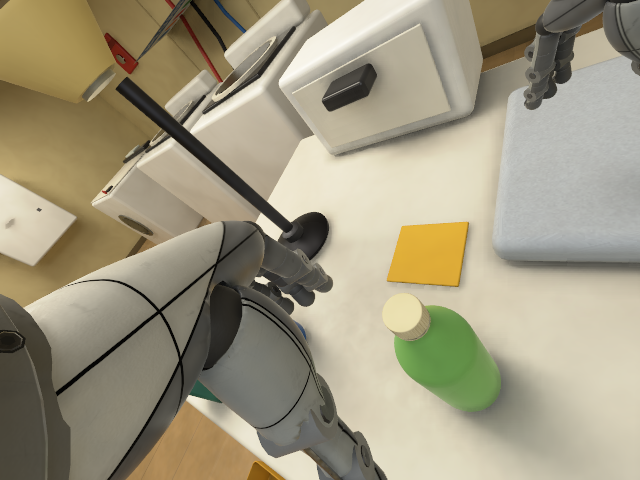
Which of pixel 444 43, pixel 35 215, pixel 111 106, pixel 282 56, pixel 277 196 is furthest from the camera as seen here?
pixel 111 106

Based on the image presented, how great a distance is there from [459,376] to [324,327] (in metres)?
0.330

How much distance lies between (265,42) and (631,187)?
1957mm

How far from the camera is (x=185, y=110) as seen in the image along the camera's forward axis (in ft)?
7.445

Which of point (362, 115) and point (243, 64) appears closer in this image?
point (362, 115)

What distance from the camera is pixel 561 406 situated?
1.060ft

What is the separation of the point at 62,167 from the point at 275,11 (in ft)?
14.097

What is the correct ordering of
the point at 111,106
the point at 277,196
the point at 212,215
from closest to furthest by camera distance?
the point at 277,196
the point at 212,215
the point at 111,106

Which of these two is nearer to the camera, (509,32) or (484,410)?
(484,410)

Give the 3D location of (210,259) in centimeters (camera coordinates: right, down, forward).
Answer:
(-3.4, 0.6, 8.9)

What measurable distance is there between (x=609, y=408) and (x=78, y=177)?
18.649 ft

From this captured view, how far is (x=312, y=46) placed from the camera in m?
0.776

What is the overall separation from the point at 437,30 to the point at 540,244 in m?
0.444

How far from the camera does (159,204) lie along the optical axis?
3440mm

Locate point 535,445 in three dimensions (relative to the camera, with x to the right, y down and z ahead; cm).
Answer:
(23.8, 22.7, 31.8)

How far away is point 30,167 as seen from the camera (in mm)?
3913

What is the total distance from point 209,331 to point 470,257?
496 mm

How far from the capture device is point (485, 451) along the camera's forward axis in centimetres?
33.8

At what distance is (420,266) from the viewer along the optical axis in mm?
522

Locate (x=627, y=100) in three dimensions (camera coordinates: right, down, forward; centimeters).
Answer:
(44.9, -20.4, 42.1)

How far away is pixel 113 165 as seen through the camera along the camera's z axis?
15.148ft

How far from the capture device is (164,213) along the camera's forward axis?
11.414 ft

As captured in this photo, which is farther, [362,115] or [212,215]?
[212,215]
